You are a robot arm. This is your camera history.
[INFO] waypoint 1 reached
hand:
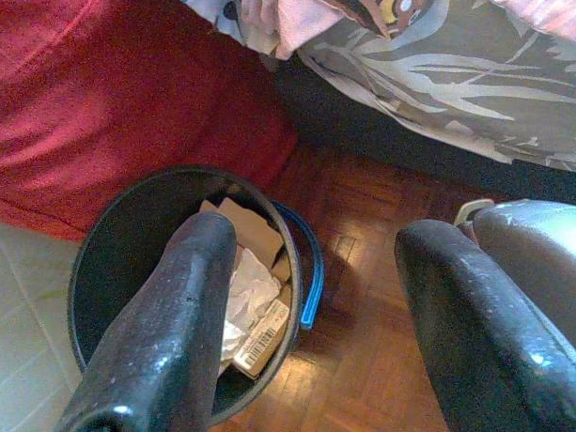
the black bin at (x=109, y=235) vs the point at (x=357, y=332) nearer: the black bin at (x=109, y=235)
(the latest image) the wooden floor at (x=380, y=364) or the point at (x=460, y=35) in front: the point at (x=460, y=35)
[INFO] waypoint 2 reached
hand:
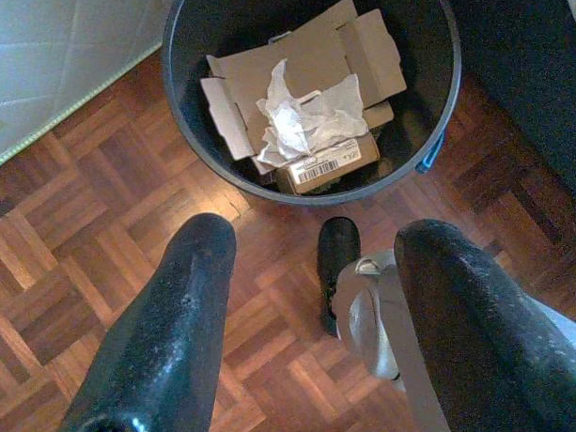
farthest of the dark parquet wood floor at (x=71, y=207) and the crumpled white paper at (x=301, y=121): the dark parquet wood floor
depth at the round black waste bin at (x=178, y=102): 384 mm
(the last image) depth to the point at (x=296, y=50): 519 mm
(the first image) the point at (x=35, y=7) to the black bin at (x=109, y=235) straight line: 273 mm
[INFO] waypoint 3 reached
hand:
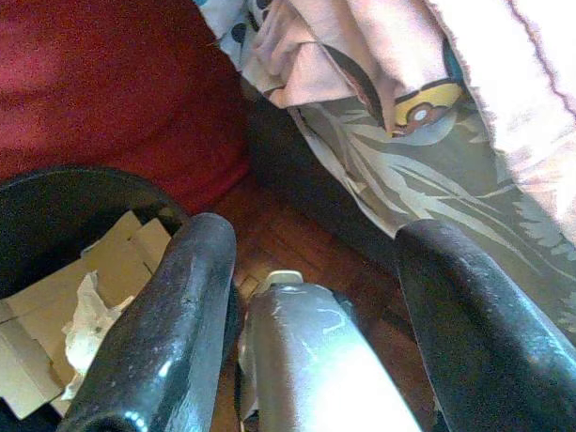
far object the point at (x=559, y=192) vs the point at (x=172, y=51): the point at (x=172, y=51)
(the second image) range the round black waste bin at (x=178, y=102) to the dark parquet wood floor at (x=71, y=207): 397 mm
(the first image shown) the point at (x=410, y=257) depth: 96 mm
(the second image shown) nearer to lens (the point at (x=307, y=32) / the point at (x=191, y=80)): the point at (x=191, y=80)
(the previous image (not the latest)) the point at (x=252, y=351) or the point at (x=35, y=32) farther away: the point at (x=252, y=351)
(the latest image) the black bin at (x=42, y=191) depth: 412 mm
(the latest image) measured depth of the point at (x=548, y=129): 259 mm
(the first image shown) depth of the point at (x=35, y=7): 319 mm
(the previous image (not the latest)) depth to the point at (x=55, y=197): 661 mm
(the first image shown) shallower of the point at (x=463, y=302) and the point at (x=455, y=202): the point at (x=463, y=302)
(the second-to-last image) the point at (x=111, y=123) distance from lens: 670 mm
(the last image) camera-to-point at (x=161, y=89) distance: 446 mm
